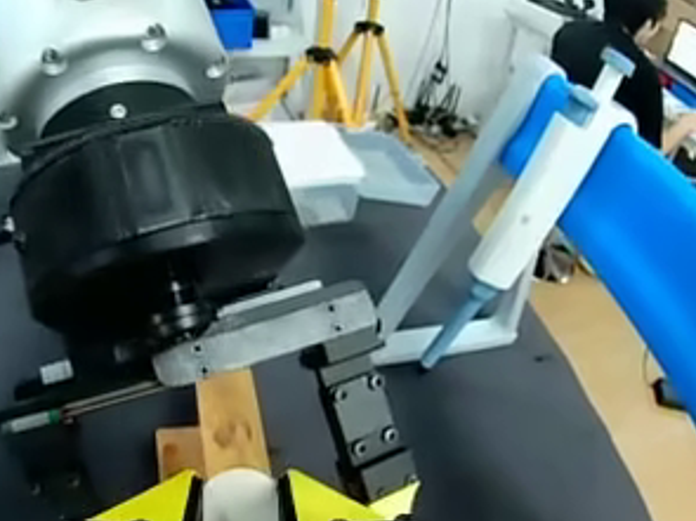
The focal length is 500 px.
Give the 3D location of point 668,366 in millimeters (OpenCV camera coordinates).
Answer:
(151, 44, 192)

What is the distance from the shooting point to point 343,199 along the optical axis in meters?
0.55

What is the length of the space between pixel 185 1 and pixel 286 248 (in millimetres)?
111

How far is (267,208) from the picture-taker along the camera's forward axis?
9.9 centimetres

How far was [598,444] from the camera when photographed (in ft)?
1.30

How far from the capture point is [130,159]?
0.281ft

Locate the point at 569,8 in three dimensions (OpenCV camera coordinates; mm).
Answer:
(1076, -1150, 1927)

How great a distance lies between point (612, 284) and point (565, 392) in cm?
24.9

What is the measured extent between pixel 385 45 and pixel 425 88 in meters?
0.71

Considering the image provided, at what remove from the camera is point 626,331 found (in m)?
1.71

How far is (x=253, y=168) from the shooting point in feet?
0.33

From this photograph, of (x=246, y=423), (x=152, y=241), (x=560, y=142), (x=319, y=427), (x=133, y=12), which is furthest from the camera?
(x=319, y=427)

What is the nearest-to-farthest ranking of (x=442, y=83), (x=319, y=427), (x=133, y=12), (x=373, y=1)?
(x=133, y=12) < (x=319, y=427) < (x=373, y=1) < (x=442, y=83)

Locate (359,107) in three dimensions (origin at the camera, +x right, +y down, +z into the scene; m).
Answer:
(0.067, -0.654, 2.073)

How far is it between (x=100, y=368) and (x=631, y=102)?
63.14 inches

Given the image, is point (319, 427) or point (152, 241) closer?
point (152, 241)

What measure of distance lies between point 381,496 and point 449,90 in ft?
8.98

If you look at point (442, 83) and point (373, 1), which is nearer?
point (373, 1)

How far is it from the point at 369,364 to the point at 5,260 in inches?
17.74

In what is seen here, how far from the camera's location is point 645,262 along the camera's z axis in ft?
0.69

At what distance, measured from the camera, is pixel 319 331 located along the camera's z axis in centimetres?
15.7

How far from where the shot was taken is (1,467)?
280 mm

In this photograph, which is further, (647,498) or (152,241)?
(647,498)
